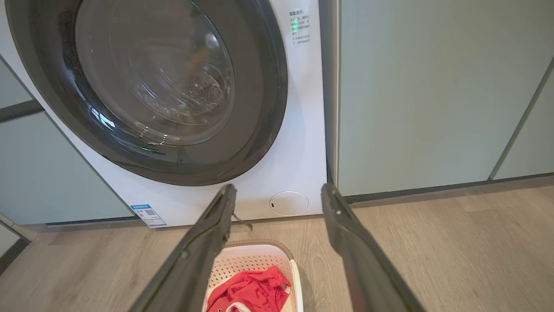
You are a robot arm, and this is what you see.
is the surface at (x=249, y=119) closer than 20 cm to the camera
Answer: Nope
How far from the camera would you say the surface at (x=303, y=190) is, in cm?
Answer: About 57.9 cm
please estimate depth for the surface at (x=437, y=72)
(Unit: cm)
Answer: About 40.3 cm
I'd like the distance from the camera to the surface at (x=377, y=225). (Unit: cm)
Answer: About 61.3 cm
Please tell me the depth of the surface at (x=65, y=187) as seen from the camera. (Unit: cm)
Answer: About 61.9 cm
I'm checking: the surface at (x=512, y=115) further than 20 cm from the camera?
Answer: Yep
